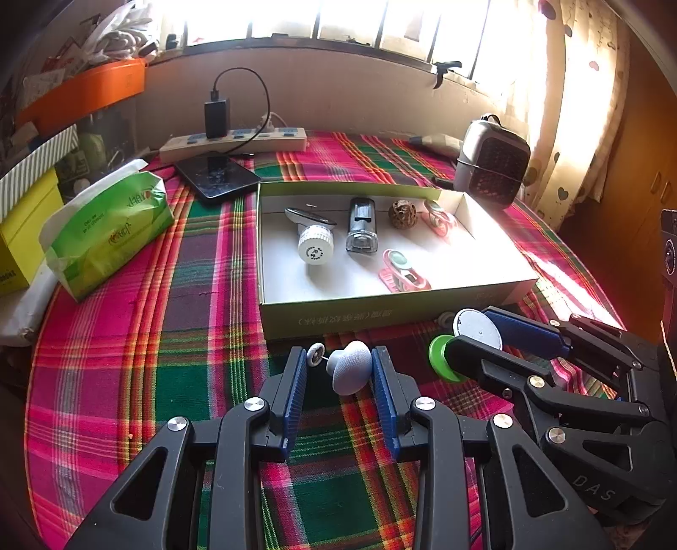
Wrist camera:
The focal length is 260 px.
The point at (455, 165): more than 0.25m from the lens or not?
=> Yes
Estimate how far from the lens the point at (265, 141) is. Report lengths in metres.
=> 0.356m
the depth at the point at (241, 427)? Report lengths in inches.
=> 2.6in
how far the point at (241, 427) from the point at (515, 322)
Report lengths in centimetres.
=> 14.0cm
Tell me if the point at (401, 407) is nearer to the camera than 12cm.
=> Yes
